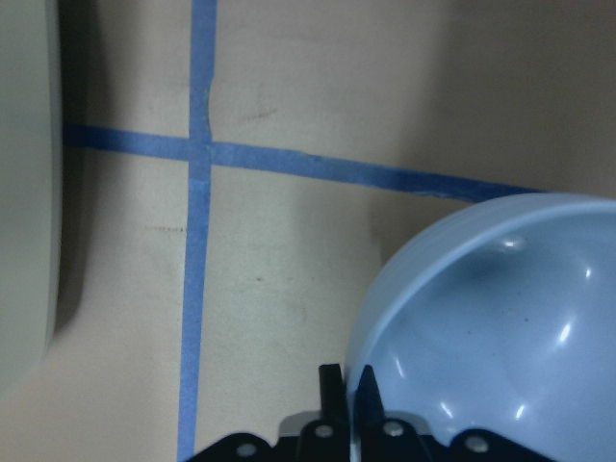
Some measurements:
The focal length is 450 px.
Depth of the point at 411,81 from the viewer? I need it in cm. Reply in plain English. 17.7 cm or so.
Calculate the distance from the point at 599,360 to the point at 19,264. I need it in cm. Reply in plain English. I get 24.7 cm.
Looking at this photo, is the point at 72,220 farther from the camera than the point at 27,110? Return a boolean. True
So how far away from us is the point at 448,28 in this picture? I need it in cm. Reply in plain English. 16.8 cm.
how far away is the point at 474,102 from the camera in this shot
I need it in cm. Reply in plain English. Close to 17.7 cm.
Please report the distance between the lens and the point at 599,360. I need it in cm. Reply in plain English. Depth: 18.8 cm.
